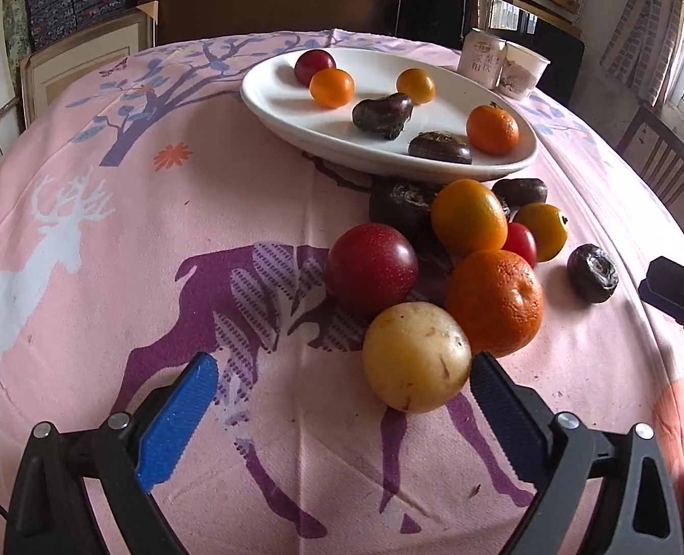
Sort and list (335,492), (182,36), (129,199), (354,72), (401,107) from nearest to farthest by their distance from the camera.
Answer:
(335,492), (129,199), (401,107), (354,72), (182,36)

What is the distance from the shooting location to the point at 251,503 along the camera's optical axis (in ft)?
0.285

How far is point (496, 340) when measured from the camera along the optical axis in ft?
0.364

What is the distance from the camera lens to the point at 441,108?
0.902 feet

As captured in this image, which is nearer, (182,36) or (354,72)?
(354,72)

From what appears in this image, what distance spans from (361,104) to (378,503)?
0.228m

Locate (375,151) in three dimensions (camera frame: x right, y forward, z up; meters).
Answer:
(0.017, 0.151, 0.064)

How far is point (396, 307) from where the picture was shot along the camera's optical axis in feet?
0.372

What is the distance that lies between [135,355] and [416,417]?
4.80 inches

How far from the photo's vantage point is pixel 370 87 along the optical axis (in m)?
0.282

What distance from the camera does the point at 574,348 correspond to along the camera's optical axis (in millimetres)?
136

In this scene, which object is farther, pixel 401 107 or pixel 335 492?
pixel 401 107

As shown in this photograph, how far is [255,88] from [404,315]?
0.695ft

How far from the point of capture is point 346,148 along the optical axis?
0.153 m

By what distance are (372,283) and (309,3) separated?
3.759 ft

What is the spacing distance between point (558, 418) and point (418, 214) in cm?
11.5

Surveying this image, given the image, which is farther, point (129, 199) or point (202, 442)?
point (129, 199)

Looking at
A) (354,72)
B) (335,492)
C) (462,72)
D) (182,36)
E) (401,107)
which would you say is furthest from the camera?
(182,36)

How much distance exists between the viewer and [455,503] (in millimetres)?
91

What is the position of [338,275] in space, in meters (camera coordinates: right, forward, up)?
(-0.001, 0.122, 0.001)

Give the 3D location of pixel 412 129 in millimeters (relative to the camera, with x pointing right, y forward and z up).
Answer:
(58, 235, 122)

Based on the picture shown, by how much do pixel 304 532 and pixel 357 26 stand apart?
125.3 cm

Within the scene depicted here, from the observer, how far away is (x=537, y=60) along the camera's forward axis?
0.300 meters
